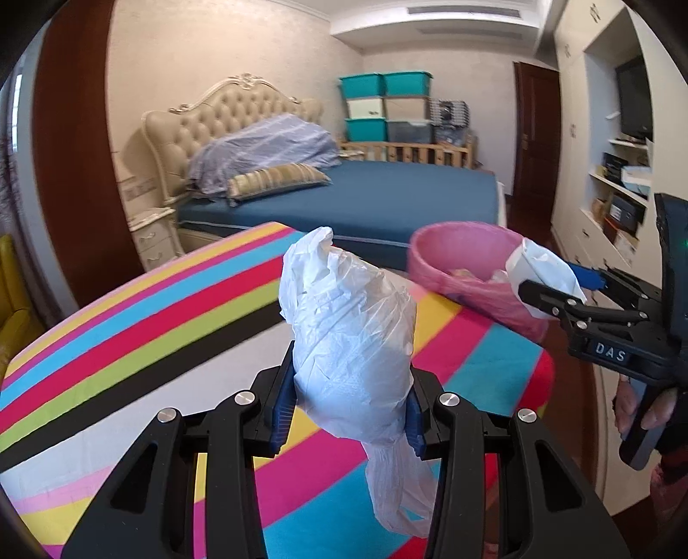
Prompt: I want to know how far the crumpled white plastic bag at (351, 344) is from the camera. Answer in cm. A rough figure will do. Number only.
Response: 8

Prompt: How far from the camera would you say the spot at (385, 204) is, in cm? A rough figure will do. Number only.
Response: 106

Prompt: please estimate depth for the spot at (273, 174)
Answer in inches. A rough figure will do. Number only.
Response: 52

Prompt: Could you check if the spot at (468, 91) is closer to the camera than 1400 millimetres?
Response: no

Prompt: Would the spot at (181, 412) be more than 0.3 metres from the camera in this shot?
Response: no

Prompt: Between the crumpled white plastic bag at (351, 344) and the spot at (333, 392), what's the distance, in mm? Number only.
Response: 18

